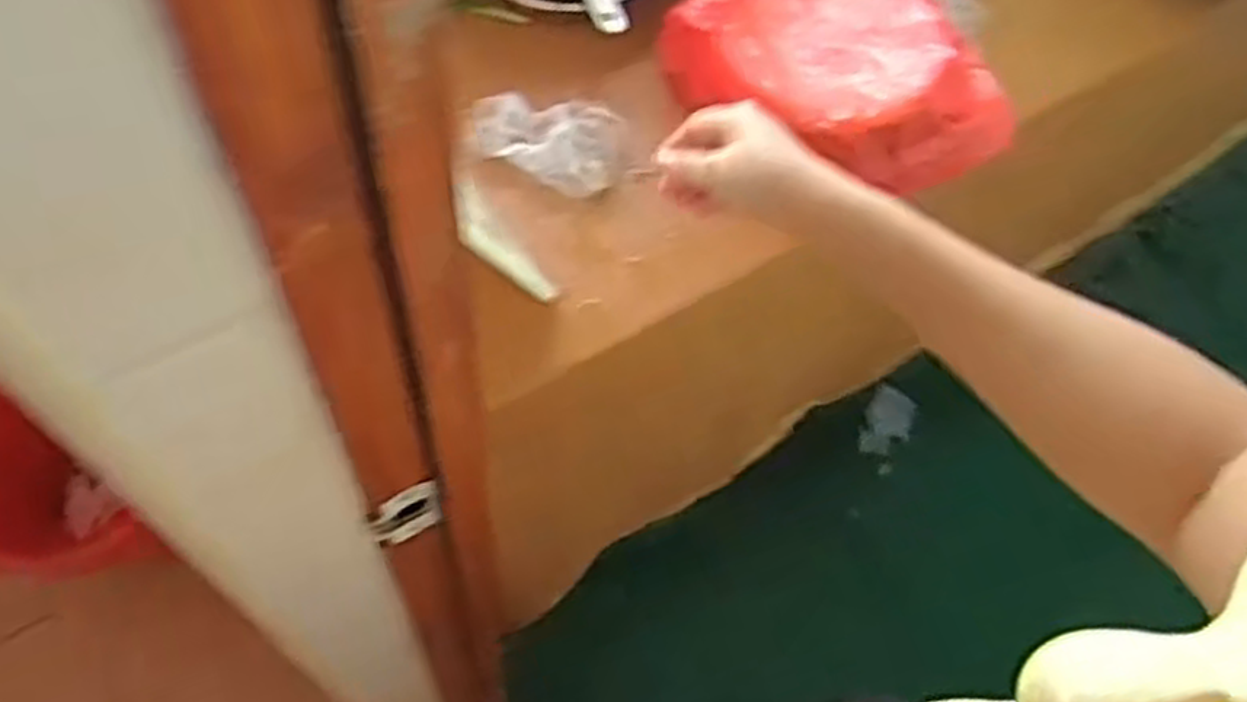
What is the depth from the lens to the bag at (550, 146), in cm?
90.0
